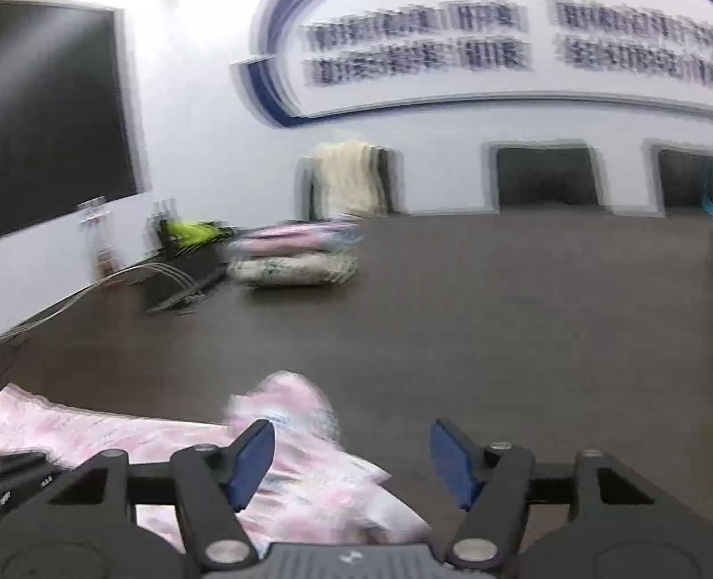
Query: Point column 517, row 200 and point column 57, row 286: which one is nearer to the camera?
Result: point column 517, row 200
Query: Find the distance between point column 525, row 245 and the camera. (in m) Leave out the unit.
Result: 0.71
Query: Can you measure point column 661, row 126 to point column 83, row 55 in m? Leave out the unit.
Result: 3.66
Query: Between point column 50, row 286 and point column 525, row 245, how far is it in m? Leave out the unit.
Result: 2.28
Query: What's the camera's distance to point column 661, row 126 in m? Leave out the unit.
Result: 2.06
